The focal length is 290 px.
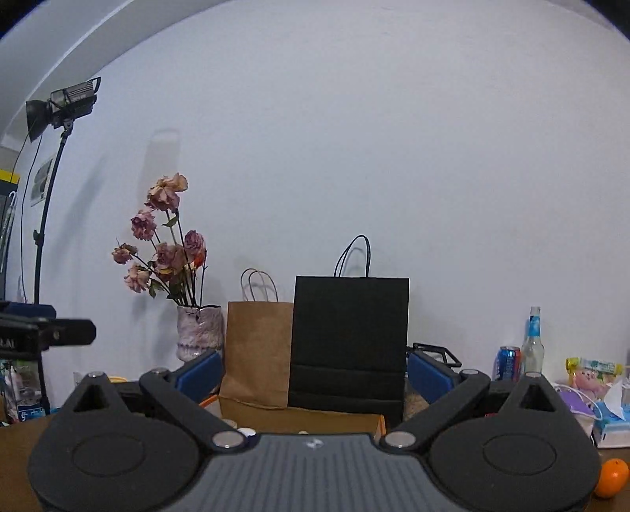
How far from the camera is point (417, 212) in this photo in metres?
0.69

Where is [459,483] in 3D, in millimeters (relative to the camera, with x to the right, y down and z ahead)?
(26, 36, 40)

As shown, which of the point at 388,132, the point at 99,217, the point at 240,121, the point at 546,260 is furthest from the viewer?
the point at 99,217

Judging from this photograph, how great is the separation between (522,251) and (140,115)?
1556 millimetres

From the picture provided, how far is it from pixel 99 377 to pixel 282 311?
2.098 ft

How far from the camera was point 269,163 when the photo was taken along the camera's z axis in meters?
0.81

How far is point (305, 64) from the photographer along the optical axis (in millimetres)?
799

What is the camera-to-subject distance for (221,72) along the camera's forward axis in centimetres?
89.1

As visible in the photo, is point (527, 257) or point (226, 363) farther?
point (226, 363)

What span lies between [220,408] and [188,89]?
117.8 cm

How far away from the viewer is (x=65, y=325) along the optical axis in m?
0.14

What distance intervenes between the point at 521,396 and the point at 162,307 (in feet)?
3.28

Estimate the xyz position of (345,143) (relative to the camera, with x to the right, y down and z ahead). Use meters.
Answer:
(0.082, -0.391, 0.750)

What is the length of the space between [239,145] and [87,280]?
2.985 feet

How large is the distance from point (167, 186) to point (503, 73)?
3.443 ft

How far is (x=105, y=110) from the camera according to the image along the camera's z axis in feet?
3.64

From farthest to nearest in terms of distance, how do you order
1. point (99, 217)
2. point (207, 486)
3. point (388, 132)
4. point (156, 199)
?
point (99, 217)
point (388, 132)
point (156, 199)
point (207, 486)

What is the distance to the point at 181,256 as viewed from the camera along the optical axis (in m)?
0.65

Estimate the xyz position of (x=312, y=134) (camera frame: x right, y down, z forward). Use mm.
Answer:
(-12, -436, 776)

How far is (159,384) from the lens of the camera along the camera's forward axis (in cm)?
7.7

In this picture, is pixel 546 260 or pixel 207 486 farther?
pixel 546 260

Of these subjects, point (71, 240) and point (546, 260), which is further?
point (71, 240)

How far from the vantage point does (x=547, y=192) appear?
0.59m
